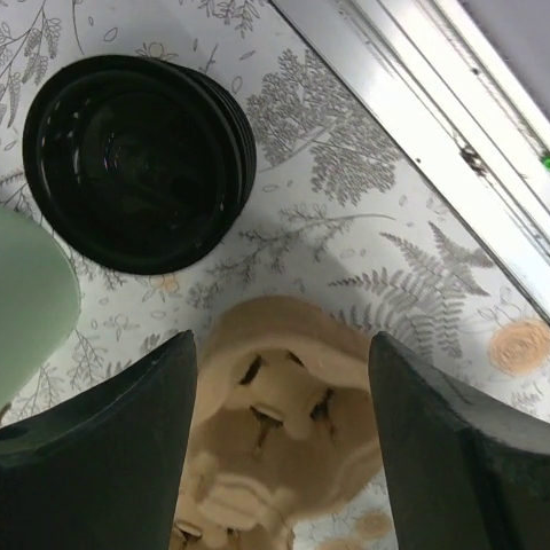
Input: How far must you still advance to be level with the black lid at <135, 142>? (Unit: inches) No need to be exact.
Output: 4
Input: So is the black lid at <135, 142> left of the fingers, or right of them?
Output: left
